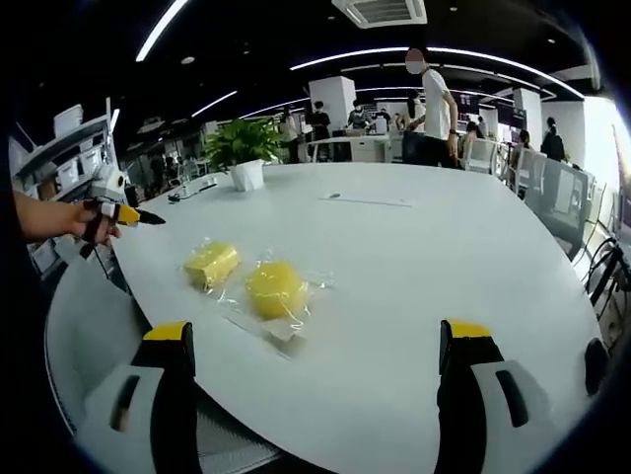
Prompt: Planning a pinch grasp: is the round block at (275, 289) narrower than the 3 cm finger gap? (Y/N)
Response: N.

Prompt: How far is the round block at (275, 289) from me, looking through this camera? [centimeters] Number only.
Response: 25.8

Prompt: What's the distance to the rectangular block at (211, 263) from the camera position? [centimeters] Number only.
Response: 33.5

Prompt: Roughly how far is the white table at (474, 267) from the rectangular block at (211, 263) in the actual scene? [centimeters] Number only.
Response: 46.0

